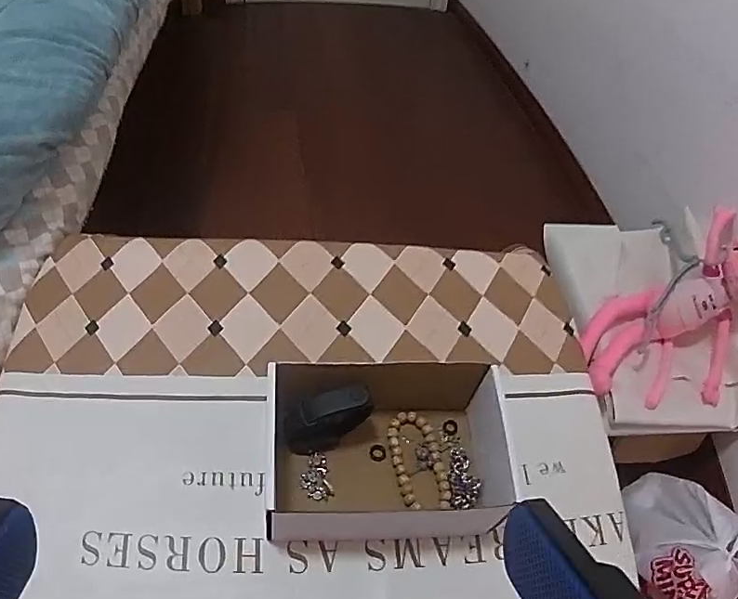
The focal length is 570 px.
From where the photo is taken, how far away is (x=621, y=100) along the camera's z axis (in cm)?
122.0

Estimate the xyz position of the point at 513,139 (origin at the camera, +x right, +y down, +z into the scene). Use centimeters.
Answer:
(44.5, -47.7, 163.8)

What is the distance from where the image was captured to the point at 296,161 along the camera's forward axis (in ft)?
4.666

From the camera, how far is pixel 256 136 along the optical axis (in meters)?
1.470

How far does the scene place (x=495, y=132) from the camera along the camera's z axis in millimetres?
1650

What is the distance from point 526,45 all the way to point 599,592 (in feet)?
6.161

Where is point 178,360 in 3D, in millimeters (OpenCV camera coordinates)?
(-169, 54, 487)

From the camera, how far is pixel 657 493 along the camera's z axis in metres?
0.840

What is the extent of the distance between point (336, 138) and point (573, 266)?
0.780 m

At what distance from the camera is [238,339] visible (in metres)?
0.512

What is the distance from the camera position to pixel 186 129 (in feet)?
4.784

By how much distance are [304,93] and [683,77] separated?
3.572 ft

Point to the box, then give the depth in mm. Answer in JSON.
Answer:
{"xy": [388, 524], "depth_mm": 378}

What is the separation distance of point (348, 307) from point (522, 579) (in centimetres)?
45.5

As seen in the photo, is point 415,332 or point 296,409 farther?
point 415,332

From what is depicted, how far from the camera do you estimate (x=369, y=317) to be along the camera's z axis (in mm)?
552

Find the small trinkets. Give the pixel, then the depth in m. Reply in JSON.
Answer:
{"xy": [316, 477], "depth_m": 0.436}

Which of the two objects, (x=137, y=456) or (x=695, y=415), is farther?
(x=695, y=415)

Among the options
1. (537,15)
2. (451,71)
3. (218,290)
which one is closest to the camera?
(218,290)
